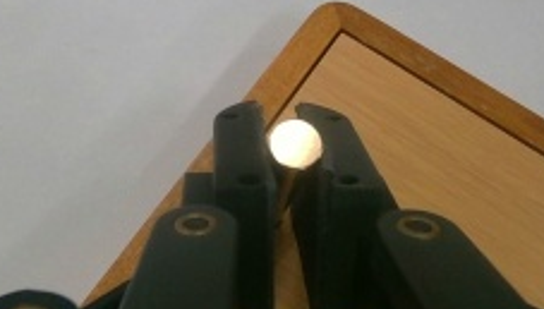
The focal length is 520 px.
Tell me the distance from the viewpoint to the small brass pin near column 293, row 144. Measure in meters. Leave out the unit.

0.09

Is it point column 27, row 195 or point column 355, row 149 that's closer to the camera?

point column 355, row 149

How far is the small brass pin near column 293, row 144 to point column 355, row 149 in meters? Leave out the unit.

0.01

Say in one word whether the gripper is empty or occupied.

Occupied

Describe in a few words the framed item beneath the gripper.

A wooden board with a raised border

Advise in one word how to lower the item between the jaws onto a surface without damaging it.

Gently

